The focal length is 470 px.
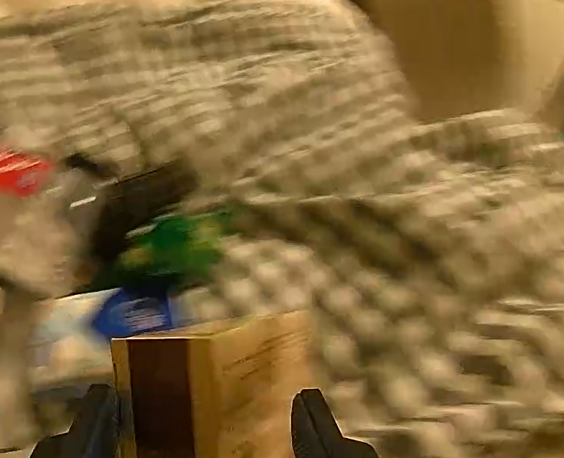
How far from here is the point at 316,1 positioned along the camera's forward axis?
526 mm

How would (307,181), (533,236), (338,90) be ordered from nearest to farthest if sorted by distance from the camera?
(533,236), (307,181), (338,90)

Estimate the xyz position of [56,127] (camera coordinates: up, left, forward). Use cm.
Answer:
(8.2, 16.9, 32.6)

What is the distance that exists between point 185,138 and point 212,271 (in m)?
0.103

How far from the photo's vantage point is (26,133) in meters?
0.263

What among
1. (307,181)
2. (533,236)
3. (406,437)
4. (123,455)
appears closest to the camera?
(123,455)

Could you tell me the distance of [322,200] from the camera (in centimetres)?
26.8

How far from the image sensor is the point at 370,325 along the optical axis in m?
0.220

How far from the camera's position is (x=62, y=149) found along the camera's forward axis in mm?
291

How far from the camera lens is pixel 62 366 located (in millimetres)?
180

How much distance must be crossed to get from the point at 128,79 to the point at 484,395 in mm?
360

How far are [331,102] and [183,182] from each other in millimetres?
135

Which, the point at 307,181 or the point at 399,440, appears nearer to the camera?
the point at 399,440

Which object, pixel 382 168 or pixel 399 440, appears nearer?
pixel 399 440

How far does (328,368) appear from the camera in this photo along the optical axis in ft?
0.698

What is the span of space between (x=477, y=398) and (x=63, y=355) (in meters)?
0.172

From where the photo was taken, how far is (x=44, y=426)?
0.182 metres

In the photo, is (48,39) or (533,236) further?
(48,39)

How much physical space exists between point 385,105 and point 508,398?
0.749 feet

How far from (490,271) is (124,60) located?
33.5 centimetres

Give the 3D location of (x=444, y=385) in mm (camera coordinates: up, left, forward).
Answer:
(-61, -67, 176)

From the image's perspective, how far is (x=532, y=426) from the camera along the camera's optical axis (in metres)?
0.143

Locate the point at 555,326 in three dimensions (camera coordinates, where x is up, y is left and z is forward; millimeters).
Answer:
(-36, -114, 167)
